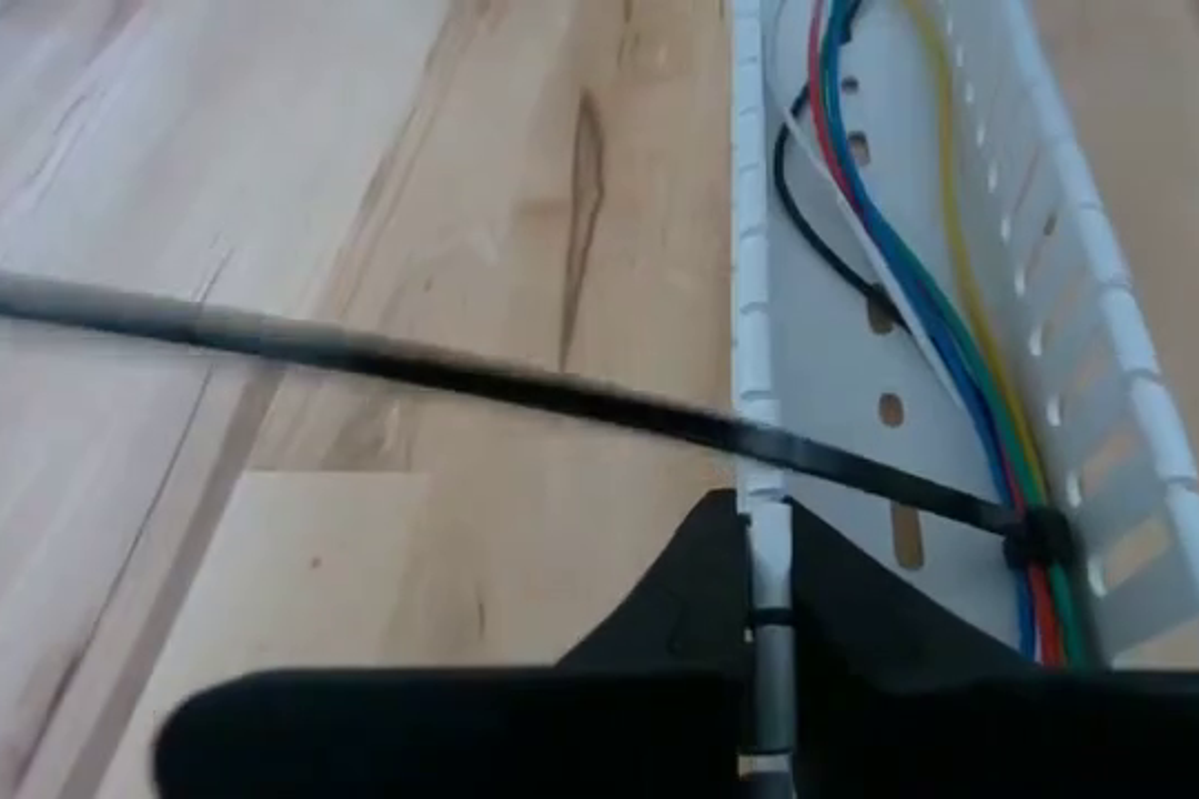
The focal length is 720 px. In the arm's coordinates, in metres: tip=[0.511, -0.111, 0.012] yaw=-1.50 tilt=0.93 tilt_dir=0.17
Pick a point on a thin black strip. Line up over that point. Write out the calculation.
Thin black strip: at (61, 302)
Where the gripper would land: (760, 544)
Gap right in the picture ≈ -0.162 m
Gap up in the picture ≈ 0.069 m
Picture right, in the arm's axes = (cos(yaw), sin(yaw)) = (cos(-1.50), sin(-1.50)) = (0.071, -0.997)
Picture up, in the arm's axes = (-sin(yaw), cos(yaw)) = (0.997, 0.071)
Move = gap right × picture right + gap up × picture up = -0.162 × (0.071, -0.997) + 0.069 × (0.997, 0.071) = (0.057, 0.166) m
New position = tip + move = (0.511, -0.111) + (0.057, 0.166) = (0.568, 0.055) m
Length of the move = √(0.057² + 0.166²) = 0.176 m
Lined up already (within 0.02 m)? 0.176 ≥ 0.02, so no
